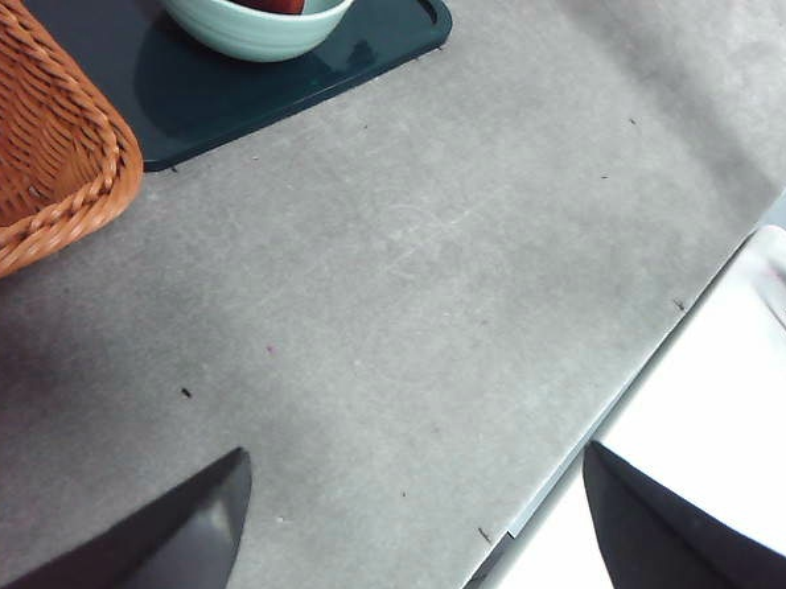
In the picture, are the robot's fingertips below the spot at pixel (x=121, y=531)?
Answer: no
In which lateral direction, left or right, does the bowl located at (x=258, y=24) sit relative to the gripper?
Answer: left
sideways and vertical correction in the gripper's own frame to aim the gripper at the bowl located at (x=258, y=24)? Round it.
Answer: left by 8 centimeters and up by 10 centimeters
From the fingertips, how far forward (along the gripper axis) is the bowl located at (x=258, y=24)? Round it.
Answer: about 24 centimeters
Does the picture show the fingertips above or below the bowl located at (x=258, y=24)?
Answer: below
